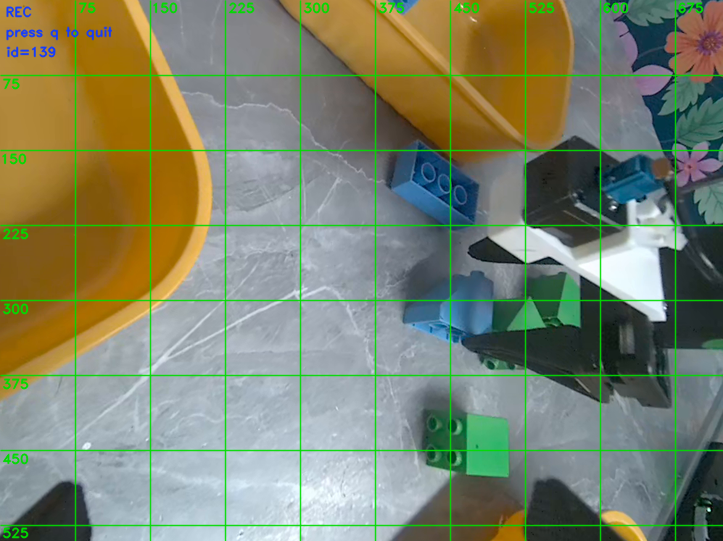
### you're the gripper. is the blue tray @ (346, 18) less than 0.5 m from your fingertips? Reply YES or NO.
YES

